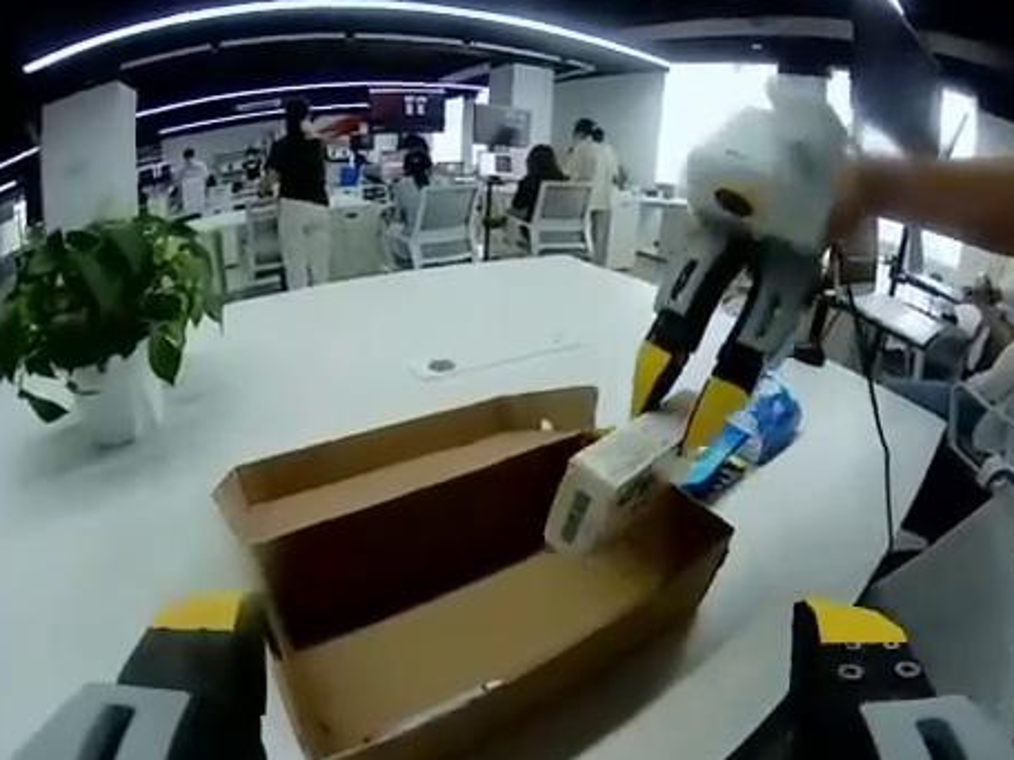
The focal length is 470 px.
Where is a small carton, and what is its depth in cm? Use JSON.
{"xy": [610, 485], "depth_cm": 20.6}
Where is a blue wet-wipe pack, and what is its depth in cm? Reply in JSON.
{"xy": [759, 430], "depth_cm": 50.7}
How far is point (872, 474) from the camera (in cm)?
49.0
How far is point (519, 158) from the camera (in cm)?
367.9
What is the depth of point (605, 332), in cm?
85.2
